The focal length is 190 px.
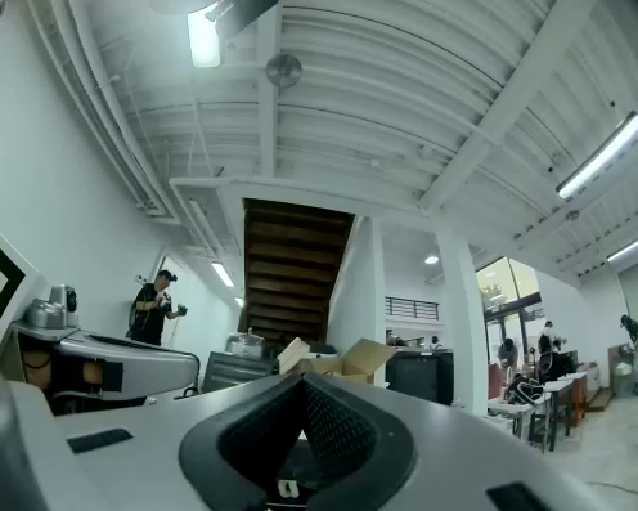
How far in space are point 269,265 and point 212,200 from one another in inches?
43.13

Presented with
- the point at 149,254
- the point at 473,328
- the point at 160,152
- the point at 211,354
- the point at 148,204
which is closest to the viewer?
the point at 211,354

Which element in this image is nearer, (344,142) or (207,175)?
(344,142)

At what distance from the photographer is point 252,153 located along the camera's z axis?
5.636 ft

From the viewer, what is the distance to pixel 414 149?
62.82 inches

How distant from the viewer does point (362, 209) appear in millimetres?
1968

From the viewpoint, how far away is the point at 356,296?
208.9 cm

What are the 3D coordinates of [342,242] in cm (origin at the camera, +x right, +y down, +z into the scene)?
(29.0, -15.8, 237.7)

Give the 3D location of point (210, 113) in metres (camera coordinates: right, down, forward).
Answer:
(-0.887, -1.237, 1.345)

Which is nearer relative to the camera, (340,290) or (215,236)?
(215,236)

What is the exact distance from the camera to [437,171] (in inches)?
68.10

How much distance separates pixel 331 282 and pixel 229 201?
64.00 inches

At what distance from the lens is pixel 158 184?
1.570m

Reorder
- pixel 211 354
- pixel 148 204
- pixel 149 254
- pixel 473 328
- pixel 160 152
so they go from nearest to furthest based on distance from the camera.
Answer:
pixel 211 354, pixel 473 328, pixel 160 152, pixel 148 204, pixel 149 254

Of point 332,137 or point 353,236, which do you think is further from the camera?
point 353,236

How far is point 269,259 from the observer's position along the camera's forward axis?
2.510 m

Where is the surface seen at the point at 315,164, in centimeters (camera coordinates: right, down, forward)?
(-2.2, -89.2, 183.8)

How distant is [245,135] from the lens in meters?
1.567

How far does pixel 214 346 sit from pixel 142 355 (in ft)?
15.529

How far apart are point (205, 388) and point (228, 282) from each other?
284.9 cm

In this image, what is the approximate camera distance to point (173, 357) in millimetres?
106

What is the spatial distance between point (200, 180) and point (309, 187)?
1.041 m

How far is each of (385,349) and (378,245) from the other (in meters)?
1.012
